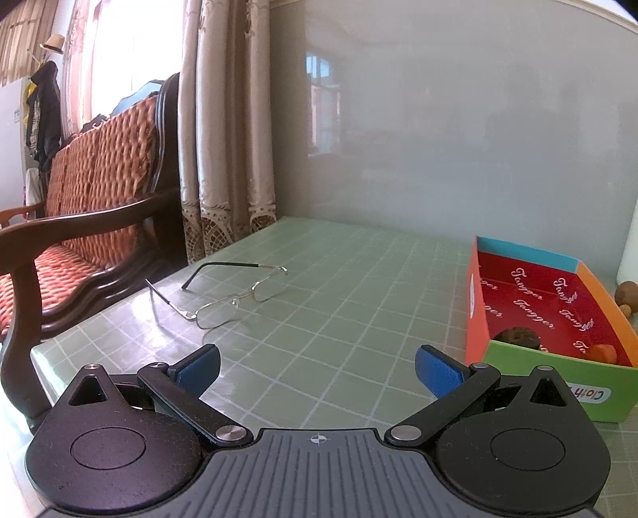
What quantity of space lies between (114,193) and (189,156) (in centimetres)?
37.3

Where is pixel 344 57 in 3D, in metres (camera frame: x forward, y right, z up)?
(0.475, 0.051, 0.432)

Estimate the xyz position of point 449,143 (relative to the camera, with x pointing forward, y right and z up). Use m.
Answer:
(0.458, 0.232, 0.234)

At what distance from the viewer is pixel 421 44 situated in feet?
1.309

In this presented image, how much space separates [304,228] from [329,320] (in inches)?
11.75

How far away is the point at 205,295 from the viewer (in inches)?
12.58

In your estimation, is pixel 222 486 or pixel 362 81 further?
pixel 362 81

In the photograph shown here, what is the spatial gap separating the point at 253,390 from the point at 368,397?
0.269ft

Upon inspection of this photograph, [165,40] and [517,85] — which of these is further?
[165,40]

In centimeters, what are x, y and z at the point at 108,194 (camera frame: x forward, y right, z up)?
(72.9, -64.9, 24.9)

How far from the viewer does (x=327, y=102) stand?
0.531 m

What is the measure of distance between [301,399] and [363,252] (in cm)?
27.9

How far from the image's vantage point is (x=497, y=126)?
1.316 feet

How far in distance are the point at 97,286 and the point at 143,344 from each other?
0.463 meters

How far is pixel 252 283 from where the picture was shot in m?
0.347

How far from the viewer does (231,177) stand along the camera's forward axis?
59.1 cm

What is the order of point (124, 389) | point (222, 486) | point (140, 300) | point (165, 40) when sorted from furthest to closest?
point (165, 40)
point (140, 300)
point (124, 389)
point (222, 486)

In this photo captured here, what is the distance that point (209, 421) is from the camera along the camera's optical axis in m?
0.064

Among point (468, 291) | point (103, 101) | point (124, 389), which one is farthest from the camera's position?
point (103, 101)

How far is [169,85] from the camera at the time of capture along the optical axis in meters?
0.552

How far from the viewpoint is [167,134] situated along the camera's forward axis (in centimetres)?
59.8

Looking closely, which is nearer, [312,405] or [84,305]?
[312,405]

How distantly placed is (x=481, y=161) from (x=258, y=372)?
486 millimetres
